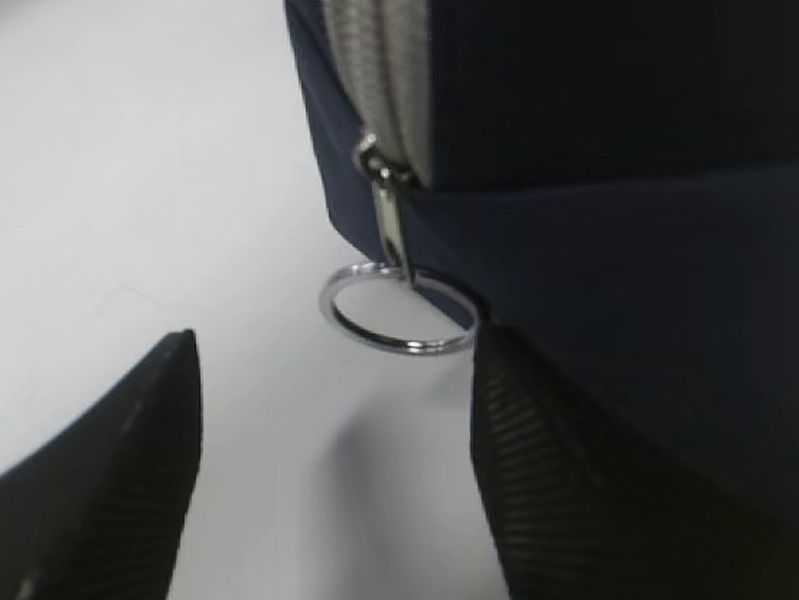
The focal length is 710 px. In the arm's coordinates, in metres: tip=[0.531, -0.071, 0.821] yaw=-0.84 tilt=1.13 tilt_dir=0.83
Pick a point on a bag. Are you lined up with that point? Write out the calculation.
Bag: pixel (597, 124)
Spot straight below the gripper: (383, 491)
Offset right in the picture ≈ 0.040 m
Offset up in the picture ≈ 0.001 m
Picture right, in the arm's axes = (cos(yaw), sin(yaw)) = (cos(-0.84), sin(-0.84)) = (0.667, -0.745)
Picture up, in the arm's axes = (-sin(yaw), cos(yaw)) = (0.745, 0.667)
Move = offset right * picture right + offset up * picture up = 0.040 * (0.667, -0.745) + 0.001 * (0.745, 0.667) = (0.027, -0.029) m
New position = tip + move = (0.531, -0.071) + (0.027, -0.029) = (0.558, -0.100) m
Distance to move = sqrt(0.027^2 + (-0.029)^2) = 0.040 m
Lined up (within 0.02 m)? 0.040 >= 0.02, so no
